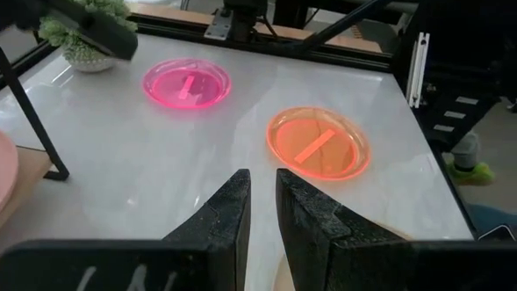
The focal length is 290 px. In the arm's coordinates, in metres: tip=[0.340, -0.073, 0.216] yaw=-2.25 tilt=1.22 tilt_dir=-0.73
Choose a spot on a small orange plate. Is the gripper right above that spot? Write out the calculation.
Small orange plate: at (317, 141)
Going straight down, the gripper lands: below the image
Gap right in the image ≈ 0.142 m
Gap up in the image ≈ 0.266 m
Image right, in the arm's axes = (cos(yaw), sin(yaw)) = (cos(-2.25), sin(-2.25)) = (-0.628, -0.778)
Image up, in the arm's axes = (-sin(yaw), cos(yaw)) = (0.778, -0.628)
Move = gap right × image right + gap up × image up = 0.142 × (-0.628, -0.778) + 0.266 × (0.778, -0.628) = (0.118, -0.278) m
Goal = tip + move = (0.340, -0.073) + (0.118, -0.278) = (0.458, -0.351) m
Distance to move = √(0.118² + (-0.278)²) = 0.302 m
Lined up (within 0.02 m)? 0.302 ≥ 0.02, so no
